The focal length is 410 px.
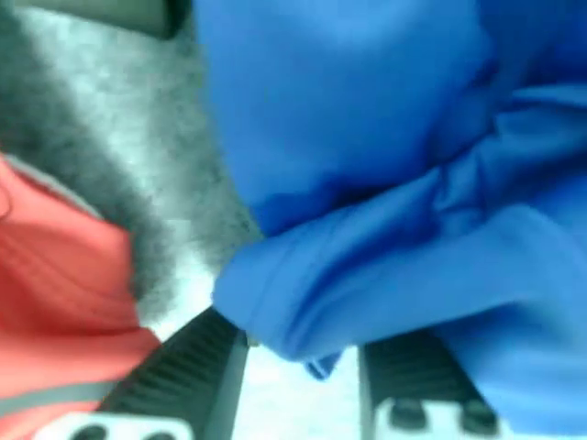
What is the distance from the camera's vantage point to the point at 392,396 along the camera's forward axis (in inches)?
3.22

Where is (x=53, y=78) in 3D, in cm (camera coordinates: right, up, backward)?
(-5.0, 3.0, -8.6)

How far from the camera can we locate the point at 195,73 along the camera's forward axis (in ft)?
0.292

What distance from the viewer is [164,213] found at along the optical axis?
107 mm

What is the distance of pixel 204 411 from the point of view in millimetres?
81

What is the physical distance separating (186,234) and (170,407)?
45mm

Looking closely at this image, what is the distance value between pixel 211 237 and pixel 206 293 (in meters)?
0.020

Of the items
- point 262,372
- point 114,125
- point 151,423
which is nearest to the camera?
point 151,423

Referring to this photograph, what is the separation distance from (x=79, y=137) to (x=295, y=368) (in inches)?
3.91

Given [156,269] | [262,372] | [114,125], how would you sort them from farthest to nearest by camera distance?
[262,372], [156,269], [114,125]

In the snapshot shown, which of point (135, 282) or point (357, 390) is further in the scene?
point (357, 390)

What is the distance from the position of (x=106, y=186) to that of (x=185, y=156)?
21 mm

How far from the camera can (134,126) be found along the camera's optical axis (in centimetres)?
9.4

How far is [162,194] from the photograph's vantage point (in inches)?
4.08

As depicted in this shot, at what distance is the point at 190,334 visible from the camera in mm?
104

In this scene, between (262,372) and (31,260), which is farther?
(262,372)

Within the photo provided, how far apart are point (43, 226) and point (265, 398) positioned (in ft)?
0.327

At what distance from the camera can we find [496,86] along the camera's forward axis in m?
0.091

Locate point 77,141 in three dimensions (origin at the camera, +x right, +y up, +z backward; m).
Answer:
(-0.049, 0.018, -0.094)

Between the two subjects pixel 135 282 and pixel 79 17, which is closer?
pixel 79 17

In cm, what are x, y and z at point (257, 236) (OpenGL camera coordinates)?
(-1.0, -0.4, -11.4)

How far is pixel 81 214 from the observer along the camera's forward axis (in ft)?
0.291

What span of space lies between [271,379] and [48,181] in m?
0.097
